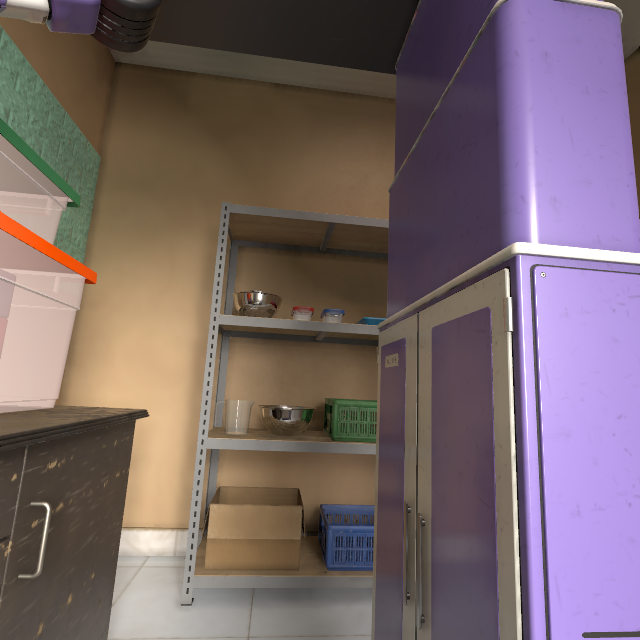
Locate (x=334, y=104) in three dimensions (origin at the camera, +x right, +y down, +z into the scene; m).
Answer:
(0.088, -1.302, 2.350)

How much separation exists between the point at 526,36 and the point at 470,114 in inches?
3.63

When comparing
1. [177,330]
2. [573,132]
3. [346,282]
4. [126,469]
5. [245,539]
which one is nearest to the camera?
[573,132]

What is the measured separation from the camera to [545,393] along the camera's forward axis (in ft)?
1.120

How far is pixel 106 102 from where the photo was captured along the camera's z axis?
2.160 meters

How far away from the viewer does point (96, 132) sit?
2073mm

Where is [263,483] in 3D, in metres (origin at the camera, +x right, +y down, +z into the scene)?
(-0.282, 0.817, 1.943)

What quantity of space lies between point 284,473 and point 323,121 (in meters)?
2.003

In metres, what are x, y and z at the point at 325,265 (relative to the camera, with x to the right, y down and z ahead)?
(0.031, -0.304, 2.172)

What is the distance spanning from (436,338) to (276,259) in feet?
5.604

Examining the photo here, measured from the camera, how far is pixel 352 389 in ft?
6.801

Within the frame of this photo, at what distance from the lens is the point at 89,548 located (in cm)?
95.2

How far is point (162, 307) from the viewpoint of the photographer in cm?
203.1

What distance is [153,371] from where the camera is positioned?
197.3 centimetres

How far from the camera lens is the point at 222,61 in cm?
219.3

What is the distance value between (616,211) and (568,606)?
368 millimetres

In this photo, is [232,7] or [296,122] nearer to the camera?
[232,7]

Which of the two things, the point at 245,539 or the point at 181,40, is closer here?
the point at 181,40

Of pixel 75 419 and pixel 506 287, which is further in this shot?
pixel 75 419

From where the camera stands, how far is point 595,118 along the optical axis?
0.416 metres

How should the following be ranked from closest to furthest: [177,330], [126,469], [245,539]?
1. [126,469]
2. [245,539]
3. [177,330]

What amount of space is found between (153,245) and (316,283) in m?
0.896

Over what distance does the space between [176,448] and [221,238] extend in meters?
1.057
